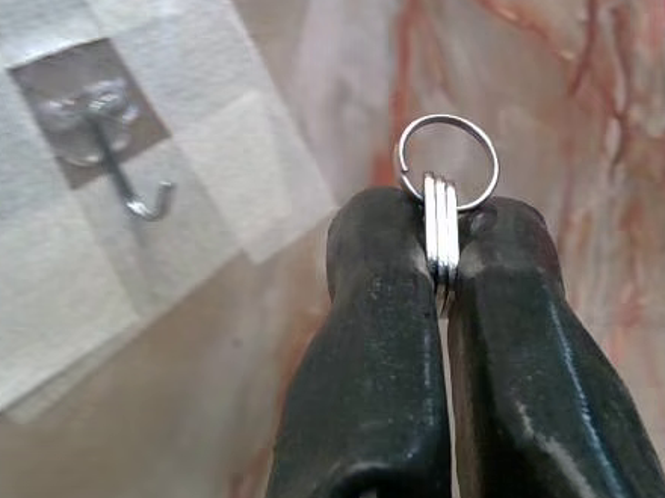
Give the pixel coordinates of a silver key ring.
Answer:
(448, 165)

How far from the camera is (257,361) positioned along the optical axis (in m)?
0.165

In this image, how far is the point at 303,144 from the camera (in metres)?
0.169

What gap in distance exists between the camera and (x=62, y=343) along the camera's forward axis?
0.127 m

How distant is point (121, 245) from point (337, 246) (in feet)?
0.204

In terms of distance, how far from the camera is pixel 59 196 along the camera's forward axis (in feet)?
0.407

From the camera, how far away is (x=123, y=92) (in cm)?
13.1

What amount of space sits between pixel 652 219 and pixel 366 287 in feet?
1.432

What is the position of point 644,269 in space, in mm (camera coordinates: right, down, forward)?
(228, 16, 431)

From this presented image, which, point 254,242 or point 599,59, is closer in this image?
point 254,242

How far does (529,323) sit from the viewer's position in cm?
6.3

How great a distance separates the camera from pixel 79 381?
13.0cm

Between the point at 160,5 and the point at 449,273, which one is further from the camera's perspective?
the point at 160,5

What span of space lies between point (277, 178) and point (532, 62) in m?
0.165

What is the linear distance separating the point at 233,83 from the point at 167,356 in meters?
0.066

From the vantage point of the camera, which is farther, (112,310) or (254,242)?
(254,242)

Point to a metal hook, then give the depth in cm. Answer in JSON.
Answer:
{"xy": [129, 195], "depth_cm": 13.4}

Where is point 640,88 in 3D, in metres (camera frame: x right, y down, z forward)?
(0.210, -0.110, 0.395)

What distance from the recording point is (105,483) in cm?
13.6
